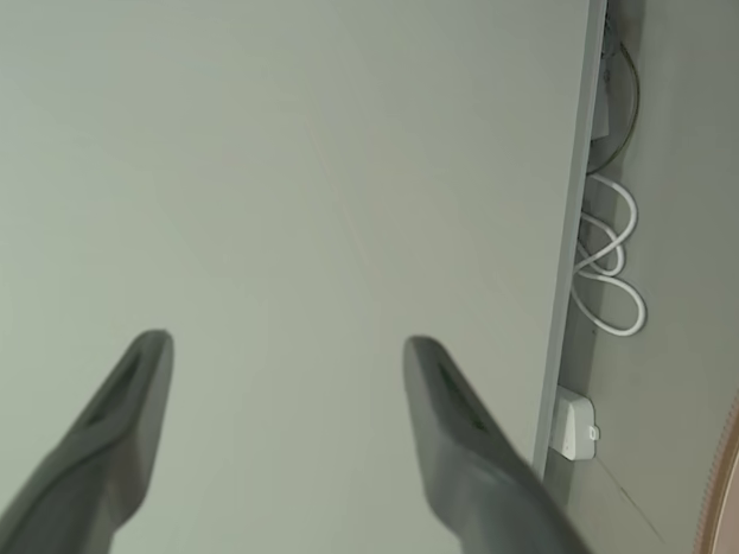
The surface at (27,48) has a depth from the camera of 54.6 cm.
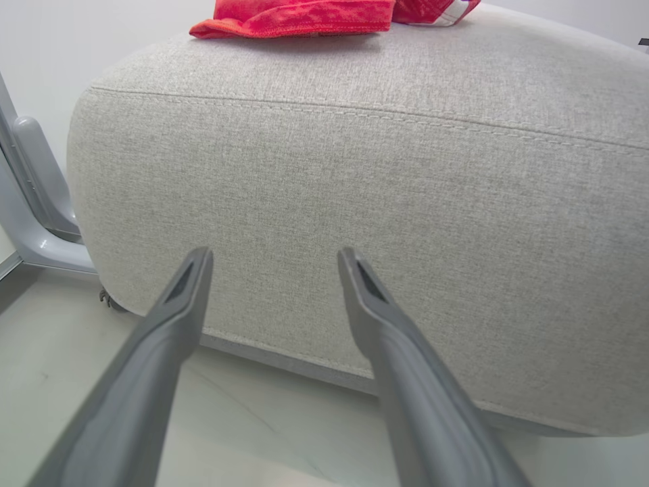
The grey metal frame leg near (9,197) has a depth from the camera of 38.9 cm.
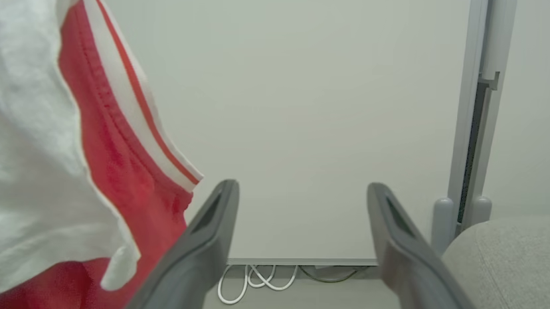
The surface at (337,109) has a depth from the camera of 62.8 cm.
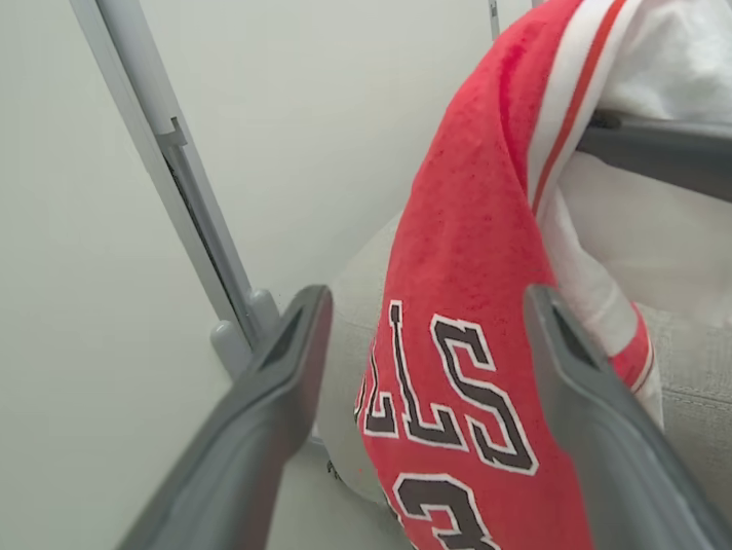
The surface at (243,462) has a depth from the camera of 7.1 cm.
